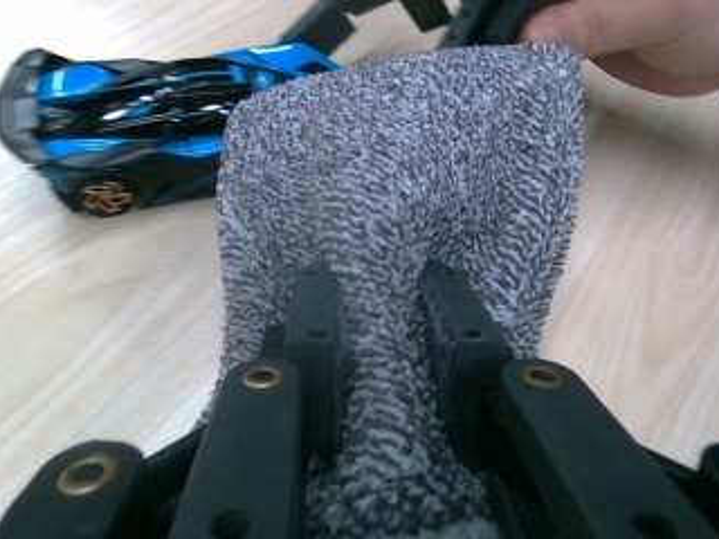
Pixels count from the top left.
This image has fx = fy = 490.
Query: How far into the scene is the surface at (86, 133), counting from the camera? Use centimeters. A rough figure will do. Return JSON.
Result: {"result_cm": 18}
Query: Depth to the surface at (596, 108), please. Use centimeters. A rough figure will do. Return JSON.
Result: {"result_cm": 27}
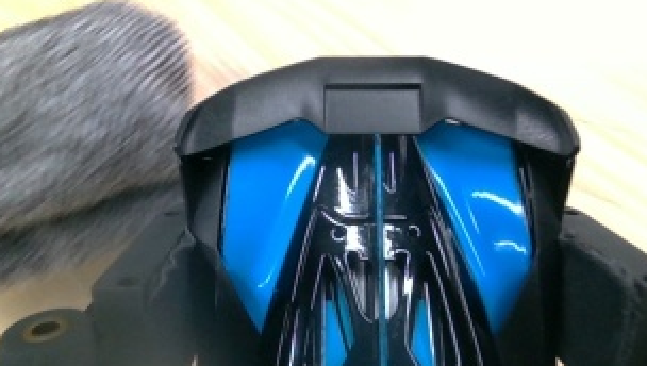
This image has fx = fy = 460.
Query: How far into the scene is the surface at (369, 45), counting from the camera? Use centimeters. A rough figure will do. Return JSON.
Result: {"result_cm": 25}
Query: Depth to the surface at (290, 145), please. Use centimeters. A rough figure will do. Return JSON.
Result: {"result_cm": 8}
